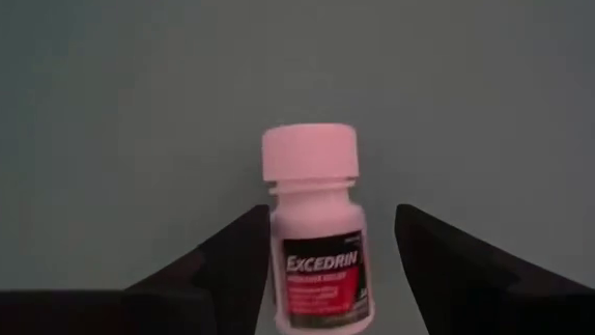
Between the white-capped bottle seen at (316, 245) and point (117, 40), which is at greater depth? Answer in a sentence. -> The farther one is point (117, 40).
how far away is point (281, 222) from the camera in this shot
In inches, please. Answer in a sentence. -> The camera is 4.2 inches from point (281, 222).
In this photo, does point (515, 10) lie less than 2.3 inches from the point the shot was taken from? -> No
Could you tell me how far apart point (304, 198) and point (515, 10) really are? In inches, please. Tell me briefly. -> Estimated: 5.0 inches.
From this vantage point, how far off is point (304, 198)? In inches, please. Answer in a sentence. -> Point (304, 198) sits about 4.1 inches away.
